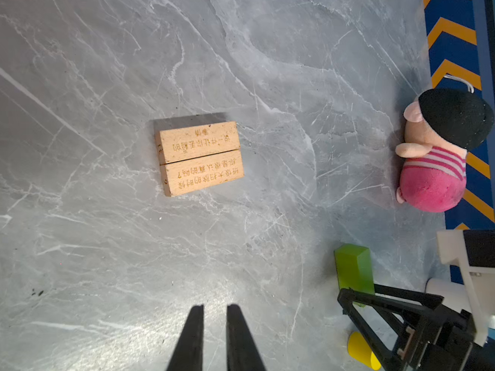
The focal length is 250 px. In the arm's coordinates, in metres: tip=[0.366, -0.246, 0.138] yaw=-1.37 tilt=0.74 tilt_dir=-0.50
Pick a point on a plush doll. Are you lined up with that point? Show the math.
Plush doll: at (449, 118)
Spot straight below the gripper: (133, 255)
Offset right in the picture ≈ 0.422 m
Offset up in the picture ≈ 0.147 m
Picture right, in the arm's axes = (cos(yaw), sin(yaw)) = (cos(-1.37), sin(-1.37)) = (0.199, -0.980)
Picture up, in the arm's axes = (-sin(yaw), cos(yaw)) = (0.980, 0.199)
Move = offset right · picture right + offset up · picture up = 0.422 · (0.199, -0.980) + 0.147 · (0.980, 0.199) = (0.228, -0.384) m
New position = tip + move = (0.366, -0.246) + (0.228, -0.384) = (0.594, -0.630) m
Length of the move = √(0.228² + (-0.384)²) = 0.447 m
Lined up (within 0.02 m)? 0.447 ≥ 0.02, so no
